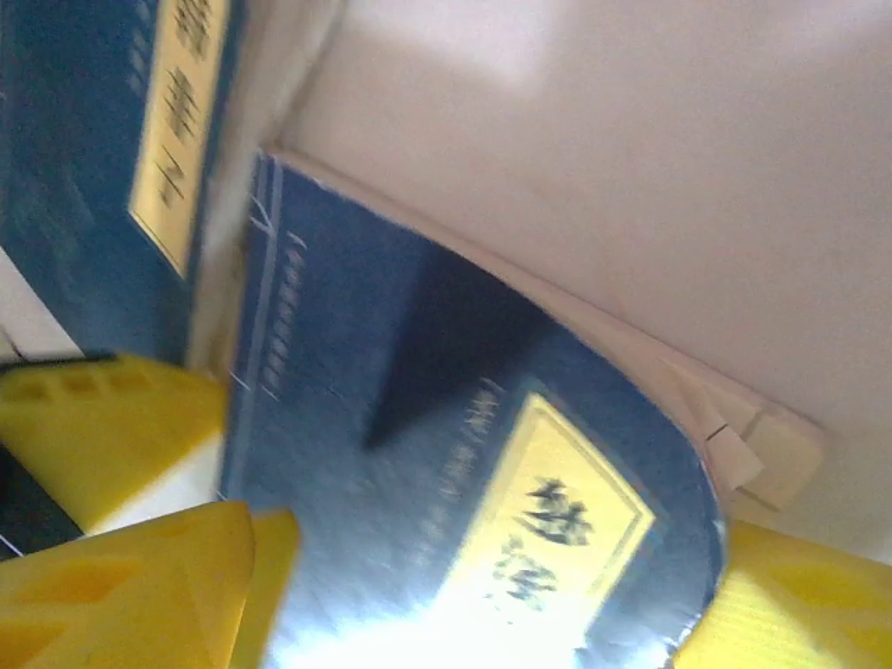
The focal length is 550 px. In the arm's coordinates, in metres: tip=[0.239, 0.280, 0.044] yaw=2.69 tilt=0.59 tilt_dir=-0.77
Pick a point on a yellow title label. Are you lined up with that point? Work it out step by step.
Yellow title label: pixel (544, 527)
Where the gripper would land: (509, 472)
Gap right in the image ~ 0.008 m
Gap up in the image ~ -0.009 m
Image right, in the arm's axes = (cos(yaw), sin(yaw)) = (cos(2.69), sin(2.69)) = (-0.900, 0.436)
Image up, in the arm's axes = (-sin(yaw), cos(yaw)) = (-0.436, -0.900)
Move = gap right * image right + gap up * image up = 0.008 * (-0.900, 0.436) + (-0.009) * (-0.436, -0.900) = (-0.003, 0.012) m
Goal = tip + move = (0.239, 0.280) + (-0.003, 0.012) = (0.236, 0.292) m
Distance to move = sqrt((-0.003)**2 + 0.012**2) = 0.012 m
Lined up (within 0.02 m)? 0.012 < 0.02, so yes
